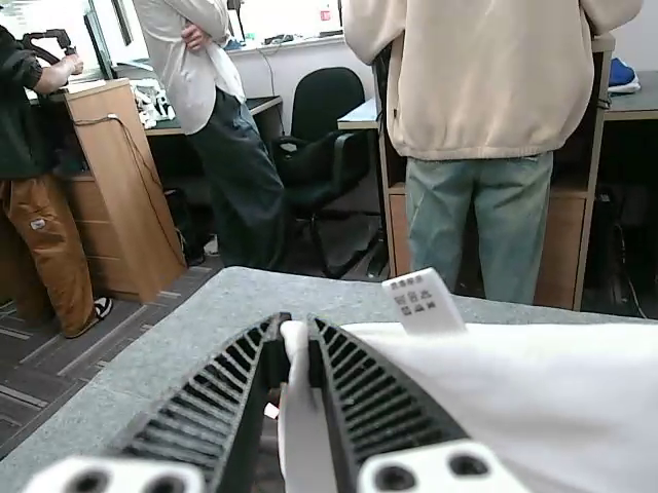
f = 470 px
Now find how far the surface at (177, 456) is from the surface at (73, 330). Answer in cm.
222.3
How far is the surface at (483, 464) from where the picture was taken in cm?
7.3
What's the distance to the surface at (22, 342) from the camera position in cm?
205.7
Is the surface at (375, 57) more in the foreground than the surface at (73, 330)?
Yes
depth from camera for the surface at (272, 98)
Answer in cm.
230.5
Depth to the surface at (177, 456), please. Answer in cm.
7.9
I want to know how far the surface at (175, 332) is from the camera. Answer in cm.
65.8
